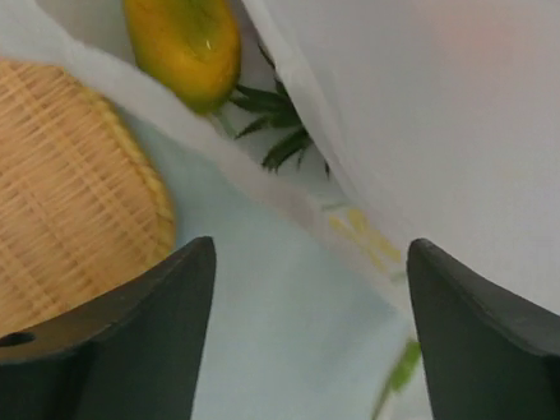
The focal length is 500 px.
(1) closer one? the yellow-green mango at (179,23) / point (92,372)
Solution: point (92,372)
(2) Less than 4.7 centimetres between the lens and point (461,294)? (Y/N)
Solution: N
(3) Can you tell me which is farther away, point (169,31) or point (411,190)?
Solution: point (411,190)
